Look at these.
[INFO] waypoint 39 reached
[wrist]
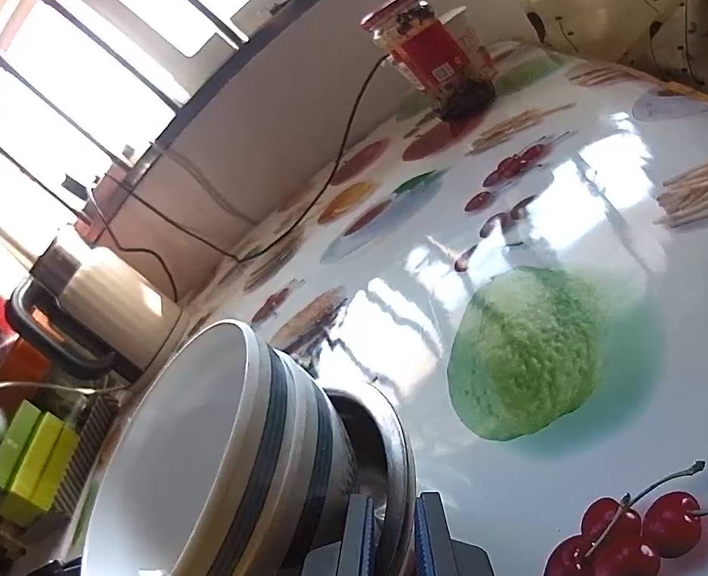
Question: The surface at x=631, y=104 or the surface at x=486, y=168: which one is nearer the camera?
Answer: the surface at x=631, y=104

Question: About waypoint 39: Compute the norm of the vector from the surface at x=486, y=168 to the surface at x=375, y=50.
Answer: about 38.0 centimeters

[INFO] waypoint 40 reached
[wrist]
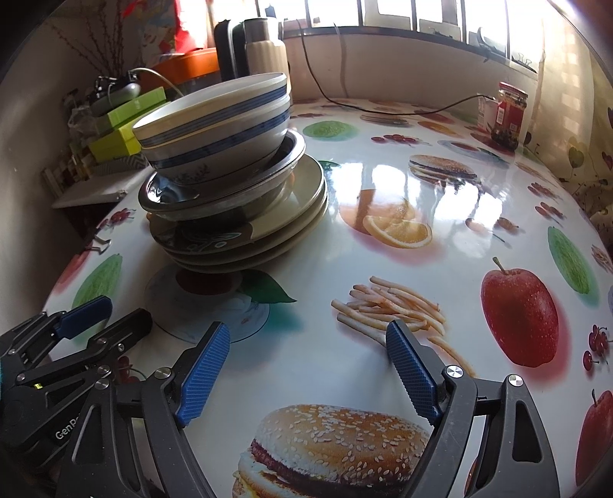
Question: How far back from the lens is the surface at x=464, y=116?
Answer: about 43.3 centimeters

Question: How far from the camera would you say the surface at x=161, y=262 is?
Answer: about 17.5 centimeters

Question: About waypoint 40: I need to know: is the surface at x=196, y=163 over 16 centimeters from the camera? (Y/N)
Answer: N

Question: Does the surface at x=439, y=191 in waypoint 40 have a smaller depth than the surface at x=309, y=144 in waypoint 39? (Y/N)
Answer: Y

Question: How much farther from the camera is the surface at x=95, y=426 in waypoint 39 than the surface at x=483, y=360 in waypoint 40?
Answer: 53.7 centimeters

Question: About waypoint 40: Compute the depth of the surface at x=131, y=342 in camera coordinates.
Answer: about 10.7 centimeters

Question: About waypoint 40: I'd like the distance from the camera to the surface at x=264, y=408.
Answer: about 9.9 centimeters

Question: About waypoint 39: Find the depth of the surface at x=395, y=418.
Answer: about 14.1 centimeters

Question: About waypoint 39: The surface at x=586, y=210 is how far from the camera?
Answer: about 20.3 centimeters

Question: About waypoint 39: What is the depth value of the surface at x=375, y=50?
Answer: about 58.9 centimeters

